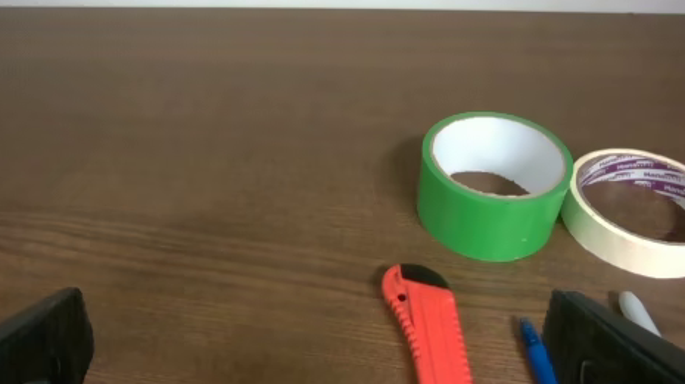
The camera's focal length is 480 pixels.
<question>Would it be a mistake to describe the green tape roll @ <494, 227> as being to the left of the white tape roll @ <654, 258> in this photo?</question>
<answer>no</answer>
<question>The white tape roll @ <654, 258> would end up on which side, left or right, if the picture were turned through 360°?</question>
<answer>right</answer>
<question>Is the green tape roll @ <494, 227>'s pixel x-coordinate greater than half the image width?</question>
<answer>yes</answer>
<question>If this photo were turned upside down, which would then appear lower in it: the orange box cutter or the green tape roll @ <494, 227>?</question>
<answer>the green tape roll</answer>
